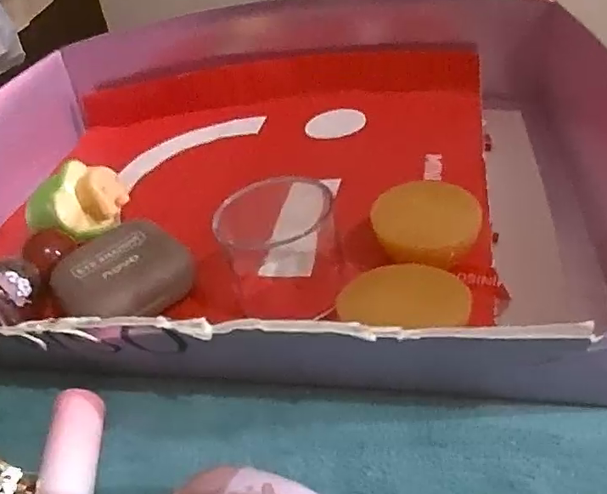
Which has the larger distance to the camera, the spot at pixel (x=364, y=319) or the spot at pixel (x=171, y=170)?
The spot at pixel (x=171, y=170).
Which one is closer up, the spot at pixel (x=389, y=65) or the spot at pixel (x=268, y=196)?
The spot at pixel (x=268, y=196).
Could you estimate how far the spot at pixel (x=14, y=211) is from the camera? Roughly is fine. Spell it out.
Two hundred eighty millimetres.
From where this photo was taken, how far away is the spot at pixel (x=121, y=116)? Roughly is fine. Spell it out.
Three hundred thirty-five millimetres.
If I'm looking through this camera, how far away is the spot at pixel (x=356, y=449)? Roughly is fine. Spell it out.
One hundred twenty-nine millimetres.
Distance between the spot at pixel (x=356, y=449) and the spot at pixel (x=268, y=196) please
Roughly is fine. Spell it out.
Eighty-eight millimetres.
